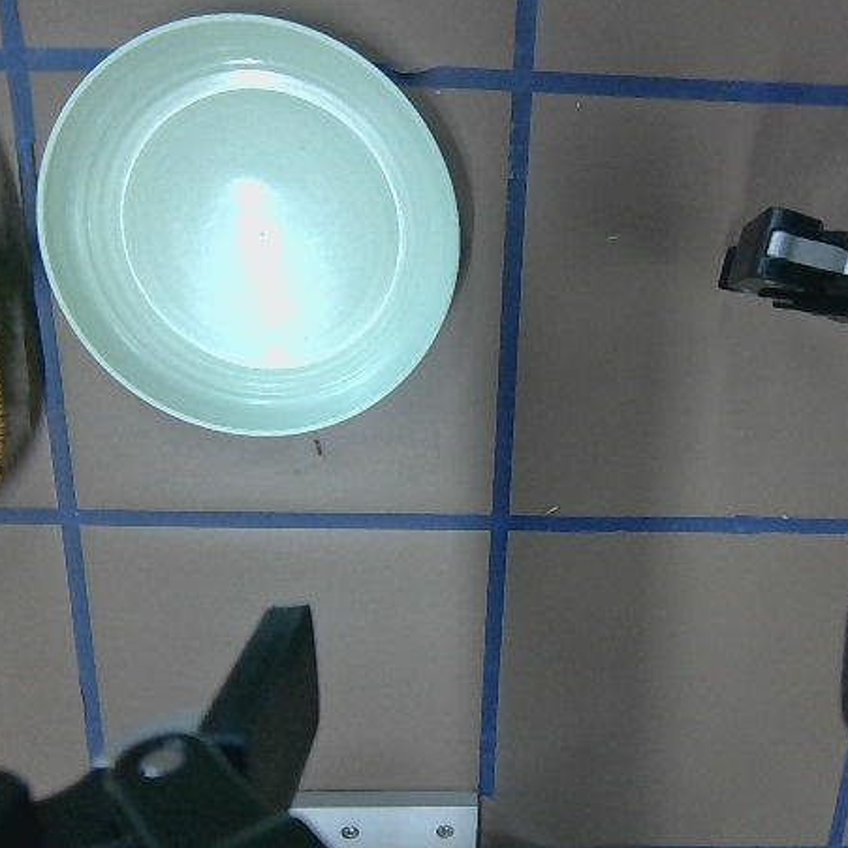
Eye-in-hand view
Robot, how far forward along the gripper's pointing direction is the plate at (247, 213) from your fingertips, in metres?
0.290 m
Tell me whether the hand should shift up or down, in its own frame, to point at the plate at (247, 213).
up
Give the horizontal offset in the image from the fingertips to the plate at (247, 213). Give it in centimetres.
14.9 cm to the left
